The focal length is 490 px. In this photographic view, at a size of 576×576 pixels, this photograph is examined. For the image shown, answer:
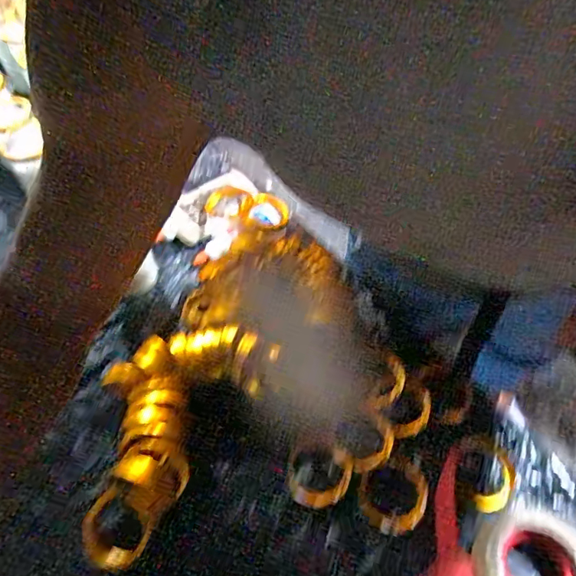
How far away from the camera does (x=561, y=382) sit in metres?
0.535

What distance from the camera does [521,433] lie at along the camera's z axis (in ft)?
1.891

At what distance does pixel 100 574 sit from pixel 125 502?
0.064m

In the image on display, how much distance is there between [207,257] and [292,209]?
0.146m

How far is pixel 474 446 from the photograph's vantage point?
0.563 metres

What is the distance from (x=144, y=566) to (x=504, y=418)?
42.8cm

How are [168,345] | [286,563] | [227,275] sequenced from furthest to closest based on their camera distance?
[227,275] > [168,345] > [286,563]

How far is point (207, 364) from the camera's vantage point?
0.557 meters

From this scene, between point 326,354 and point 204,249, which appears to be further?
point 204,249

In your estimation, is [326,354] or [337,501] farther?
[326,354]

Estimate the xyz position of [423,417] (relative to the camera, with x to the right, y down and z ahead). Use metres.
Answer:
(0.159, 0.151, 0.572)

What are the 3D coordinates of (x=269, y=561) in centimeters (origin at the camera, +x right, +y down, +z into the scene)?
(-1.9, 27.8, 49.7)

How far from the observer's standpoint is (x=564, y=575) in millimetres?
473

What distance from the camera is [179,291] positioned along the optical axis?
2.219 ft

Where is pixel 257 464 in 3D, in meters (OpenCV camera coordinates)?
(-0.033, 0.193, 0.533)

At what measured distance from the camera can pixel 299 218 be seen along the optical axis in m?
0.729

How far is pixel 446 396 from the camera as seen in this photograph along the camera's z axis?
58.5 centimetres

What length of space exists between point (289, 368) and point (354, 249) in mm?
174

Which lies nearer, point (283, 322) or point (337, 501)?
point (337, 501)

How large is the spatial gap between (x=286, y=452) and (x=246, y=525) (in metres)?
0.085

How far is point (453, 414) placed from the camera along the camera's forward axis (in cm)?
57.6

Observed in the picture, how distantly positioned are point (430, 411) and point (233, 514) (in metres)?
0.251

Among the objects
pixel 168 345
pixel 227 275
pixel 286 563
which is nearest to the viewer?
pixel 286 563
